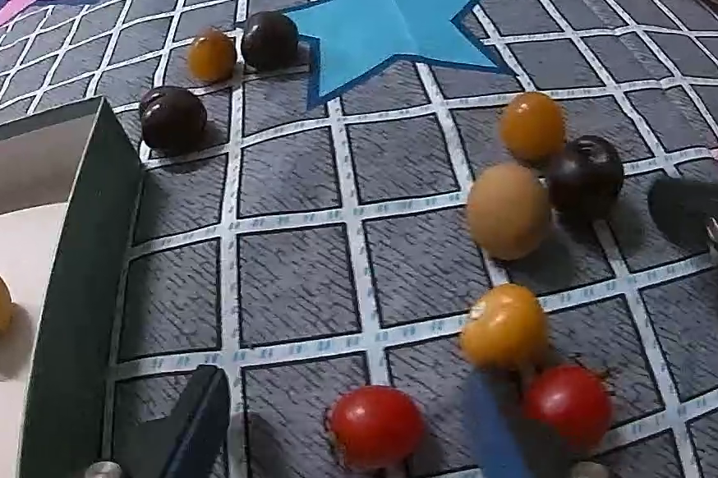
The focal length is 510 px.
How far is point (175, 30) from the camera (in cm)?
24.5
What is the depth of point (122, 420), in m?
0.126
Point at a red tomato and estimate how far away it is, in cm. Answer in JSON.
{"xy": [377, 426], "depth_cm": 10.7}
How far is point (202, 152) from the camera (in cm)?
18.8
